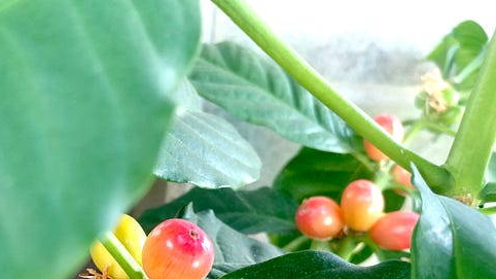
### From where the camera is, is the green leaf located at (269,98) the more distant one compared to pixel (441,254)? Write 1 for yes and 0 for no.
1

### depth check: pixel (46,112) vs the red coffee cherry located at (319,217), which is farther
Looks like the red coffee cherry located at (319,217).

### Quick check: how far is the red coffee cherry located at (319,217) from the green leaf located at (269,98)? Give it in mm.
Somewhere around 47 mm.

### Can you estimate how far pixel (132,161) is from pixel (30,233)? Give it in mm.
Approximately 16 mm.

### 50 mm — is pixel (30,233) closer than that to the camera? Write 1 for yes and 0 for no.
0

### Depth to pixel (132,161), please. Give it in mm.
Roughly 125 mm from the viewpoint.

### Not the pixel distance, the real one: how far is pixel (46,112) from pixel (441,254)? Give it in mm.
~74 mm

